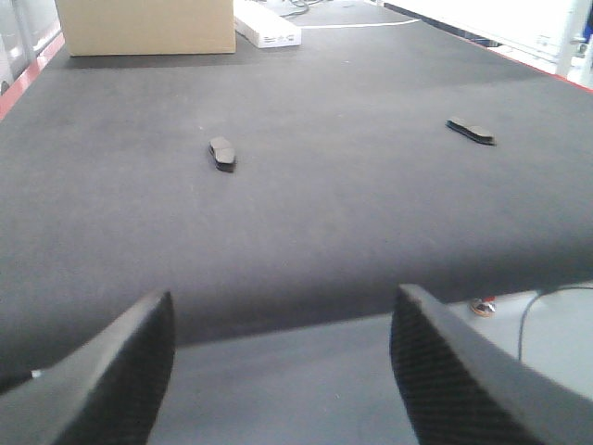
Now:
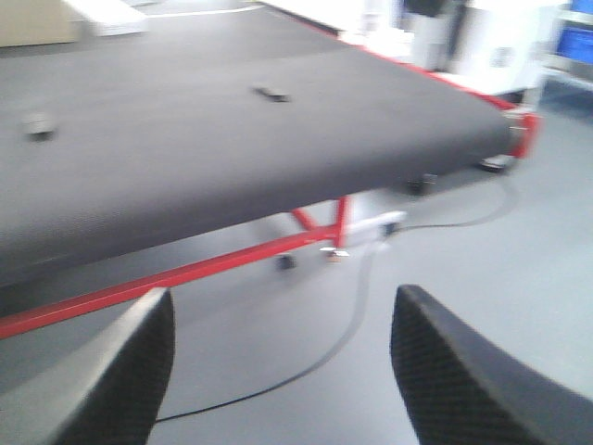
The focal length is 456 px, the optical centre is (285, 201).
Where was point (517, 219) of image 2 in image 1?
out of view
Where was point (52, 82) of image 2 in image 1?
[223, 100]
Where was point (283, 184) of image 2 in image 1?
[513, 262]
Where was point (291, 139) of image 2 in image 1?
[512, 198]
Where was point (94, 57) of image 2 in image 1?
[260, 73]
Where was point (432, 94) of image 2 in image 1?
out of view
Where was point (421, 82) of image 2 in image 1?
out of view
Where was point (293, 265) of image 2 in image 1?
hidden
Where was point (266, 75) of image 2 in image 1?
[453, 106]
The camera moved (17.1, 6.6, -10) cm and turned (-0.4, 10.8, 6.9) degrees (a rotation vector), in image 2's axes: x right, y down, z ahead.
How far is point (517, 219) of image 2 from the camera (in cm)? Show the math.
In image 1: out of view, so can't triangulate
Estimated depth ≈ 209.4 cm
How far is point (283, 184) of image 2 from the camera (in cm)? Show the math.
In image 1: (513, 262)
Lens distortion: small
With the camera's turn undone = (513, 262) rotated by (0.4, -10.8, -6.9) degrees = (419, 234)
Disparity in x = 419 - 283 = 136 px
Pixels from centre = 419 - 285 = 134 px
Depth = (focal length × move right - pixels from centre × move ahead) / disparity = (456 × 17.1 - 134 × (-10)) / 136 = (7797.6 - (-1340)) / 136 = 9137.6 / 136 = 67.2 cm
